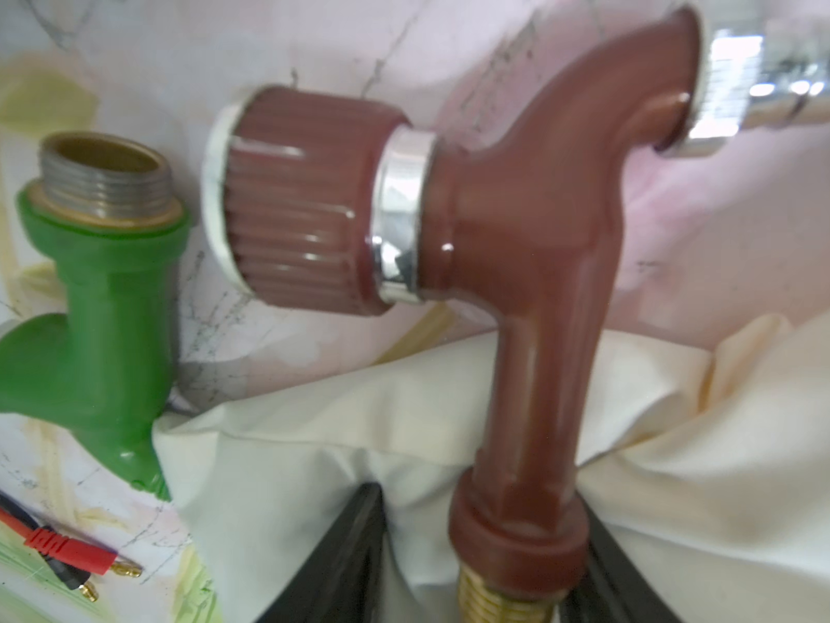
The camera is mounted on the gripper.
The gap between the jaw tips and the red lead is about 8 inches.
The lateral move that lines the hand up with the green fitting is 4 inches to the left.
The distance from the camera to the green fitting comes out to 3 inches.
